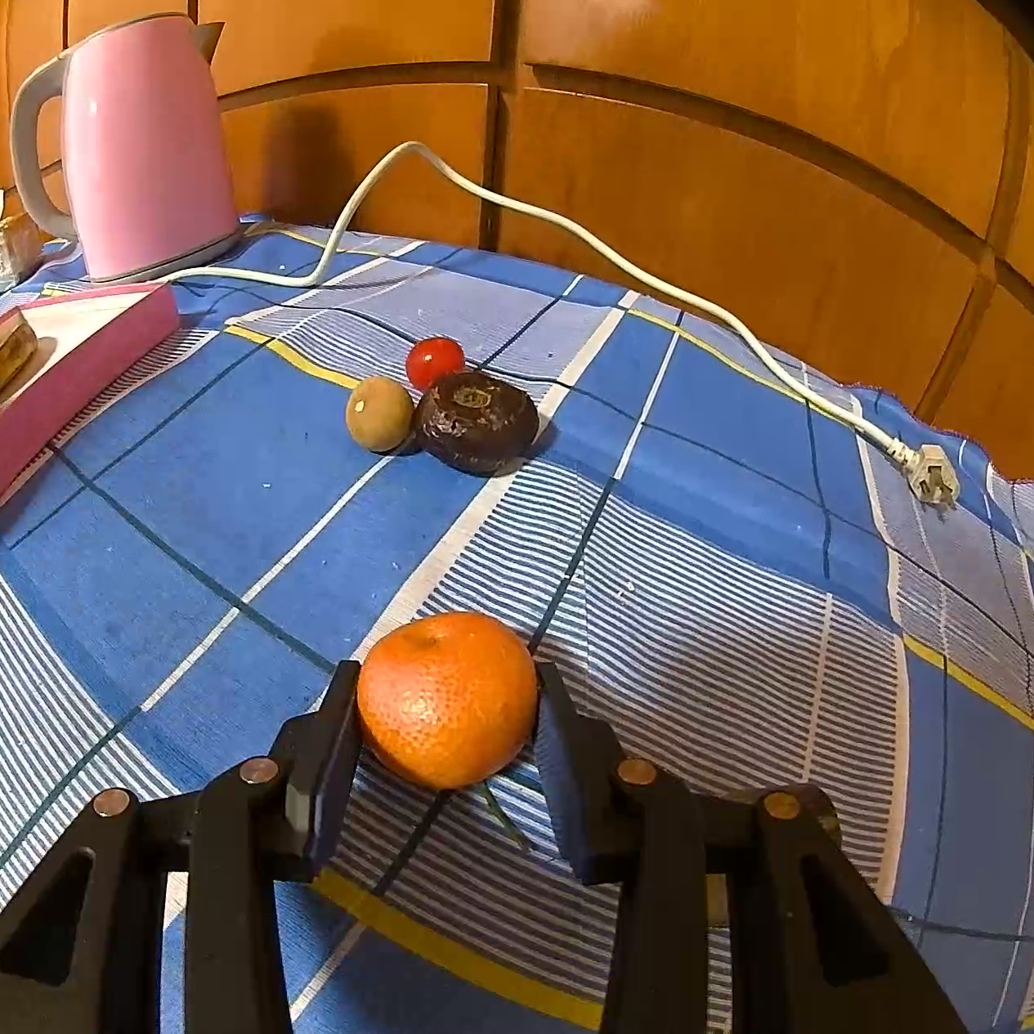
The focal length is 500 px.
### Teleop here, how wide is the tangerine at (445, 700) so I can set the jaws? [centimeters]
About 3.9 centimeters, judging by the image.

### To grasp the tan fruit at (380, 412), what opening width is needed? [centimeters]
Roughly 2.5 centimeters.

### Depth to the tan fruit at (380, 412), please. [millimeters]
Approximately 173 millimeters.

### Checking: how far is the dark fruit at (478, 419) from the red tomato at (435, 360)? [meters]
Straight line: 0.044 meters.

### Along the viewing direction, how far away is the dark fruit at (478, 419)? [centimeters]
Its depth is about 16.9 centimeters.

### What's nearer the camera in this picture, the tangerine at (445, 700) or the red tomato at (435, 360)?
The tangerine is nearer.

